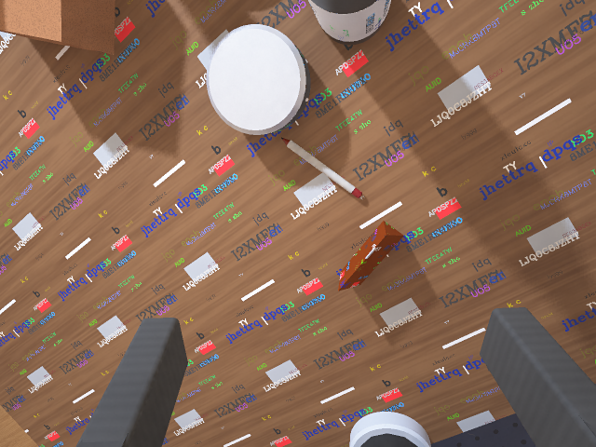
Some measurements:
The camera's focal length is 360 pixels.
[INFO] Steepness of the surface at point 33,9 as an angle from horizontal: 0°
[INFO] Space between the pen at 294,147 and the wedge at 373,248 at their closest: 3.2 cm
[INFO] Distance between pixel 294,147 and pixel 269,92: 5.6 cm
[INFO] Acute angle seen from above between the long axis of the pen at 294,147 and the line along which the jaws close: 36°
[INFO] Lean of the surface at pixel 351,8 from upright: 1°
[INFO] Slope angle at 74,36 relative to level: 90°
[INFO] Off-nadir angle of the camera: 19°
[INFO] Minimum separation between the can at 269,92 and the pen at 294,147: 0.6 cm
